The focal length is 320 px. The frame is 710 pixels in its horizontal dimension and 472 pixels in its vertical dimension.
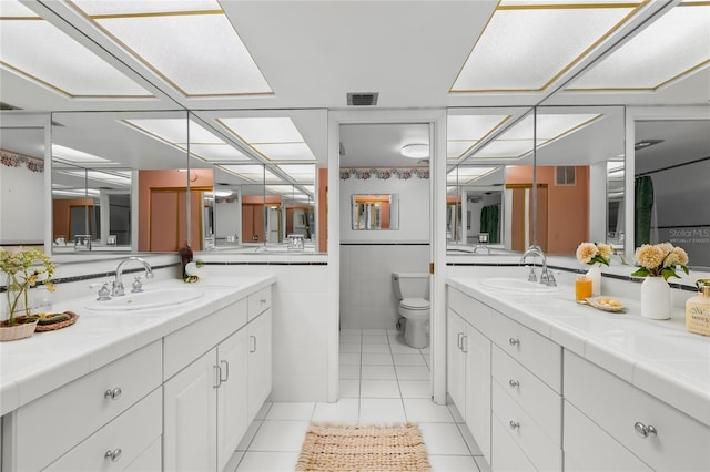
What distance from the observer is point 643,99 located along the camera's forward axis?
1424 millimetres

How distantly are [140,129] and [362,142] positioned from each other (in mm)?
1872

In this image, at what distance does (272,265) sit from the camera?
238 cm

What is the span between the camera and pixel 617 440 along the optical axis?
0.80 metres

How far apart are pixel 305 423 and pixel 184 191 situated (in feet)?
5.84

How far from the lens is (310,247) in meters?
2.45

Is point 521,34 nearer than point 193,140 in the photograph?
Yes

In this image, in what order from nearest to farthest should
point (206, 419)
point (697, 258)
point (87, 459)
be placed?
1. point (87, 459)
2. point (697, 258)
3. point (206, 419)

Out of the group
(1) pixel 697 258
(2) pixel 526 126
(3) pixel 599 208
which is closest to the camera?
(1) pixel 697 258

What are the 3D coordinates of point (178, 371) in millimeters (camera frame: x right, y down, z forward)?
(-638, 490, 1166)

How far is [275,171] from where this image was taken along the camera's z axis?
8.65ft

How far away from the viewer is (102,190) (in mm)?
1544

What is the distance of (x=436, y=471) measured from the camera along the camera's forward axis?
1666mm

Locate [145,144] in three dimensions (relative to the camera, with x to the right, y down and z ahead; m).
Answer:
(-1.32, -0.58, 2.04)

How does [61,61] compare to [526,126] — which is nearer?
[61,61]

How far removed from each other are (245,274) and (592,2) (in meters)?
2.39

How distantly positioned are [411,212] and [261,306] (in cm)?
251

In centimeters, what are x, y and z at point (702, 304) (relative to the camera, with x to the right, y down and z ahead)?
(104, 20, 97)

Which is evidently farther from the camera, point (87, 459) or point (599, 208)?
point (599, 208)

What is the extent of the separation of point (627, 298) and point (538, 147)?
3.63 feet

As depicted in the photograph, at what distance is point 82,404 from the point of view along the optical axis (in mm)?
779

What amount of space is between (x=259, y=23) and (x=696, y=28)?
168cm

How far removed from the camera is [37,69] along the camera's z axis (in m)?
1.39
